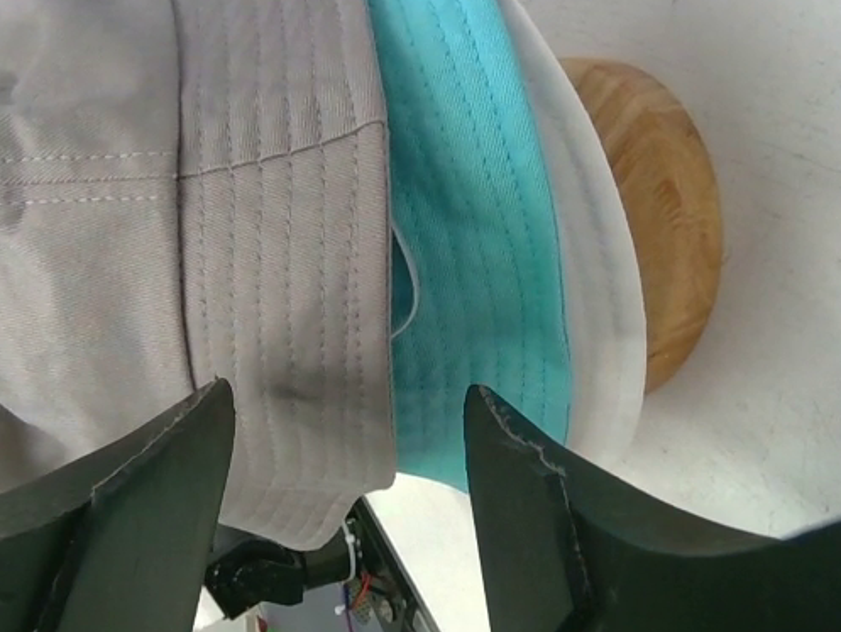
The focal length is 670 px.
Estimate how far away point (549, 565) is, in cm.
7.7
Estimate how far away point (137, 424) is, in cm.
16.7
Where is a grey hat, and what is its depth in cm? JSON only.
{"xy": [110, 195], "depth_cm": 14.3}
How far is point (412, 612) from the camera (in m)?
0.534
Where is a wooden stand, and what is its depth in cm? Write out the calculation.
Position in the image: (655, 151)
Endpoints: (624, 65), (695, 342)
Apparent size = √((695 - 624)² + (342 - 65)²) = 286 px
True size ≈ 10.9 cm
Distance from the camera = focal length · true size / apparent size = 670 · 10.9 / 286 = 25.5 cm
